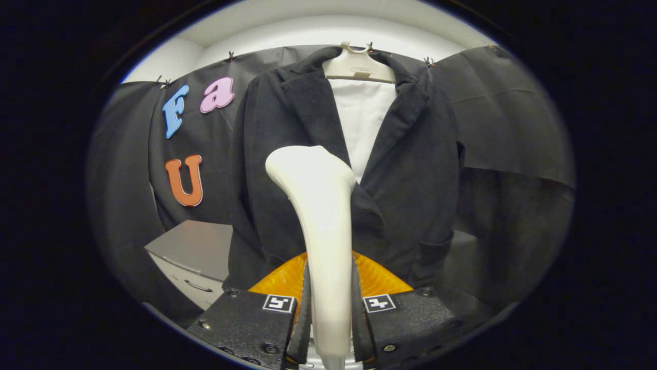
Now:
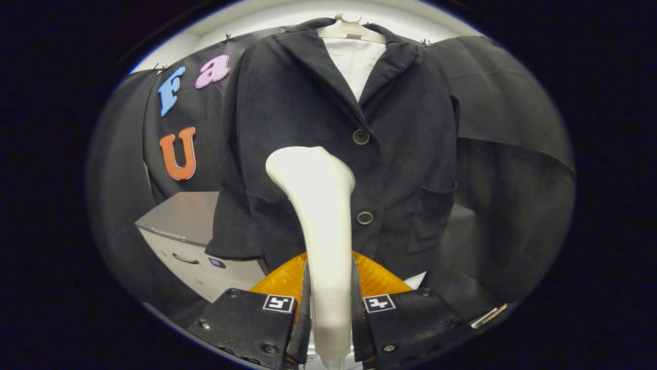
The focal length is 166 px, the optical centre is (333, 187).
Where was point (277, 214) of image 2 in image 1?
hidden
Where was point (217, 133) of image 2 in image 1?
[224, 164]
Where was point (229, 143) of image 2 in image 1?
[241, 198]
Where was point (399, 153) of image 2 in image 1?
[402, 215]
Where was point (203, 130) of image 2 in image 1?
[209, 160]
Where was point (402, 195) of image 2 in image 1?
[402, 250]
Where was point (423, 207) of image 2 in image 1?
[421, 257]
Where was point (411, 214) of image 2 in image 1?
[410, 263]
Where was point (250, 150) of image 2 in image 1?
[264, 216]
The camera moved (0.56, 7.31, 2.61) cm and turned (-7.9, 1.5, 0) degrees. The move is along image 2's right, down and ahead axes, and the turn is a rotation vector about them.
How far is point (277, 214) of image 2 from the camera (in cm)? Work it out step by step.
In image 1: hidden, so can't triangulate
Estimated depth ≈ 21.2 cm
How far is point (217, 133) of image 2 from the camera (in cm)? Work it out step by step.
In image 1: (224, 164)
Lens distortion: too large to triangulate
Estimated depth ≈ 56.6 cm
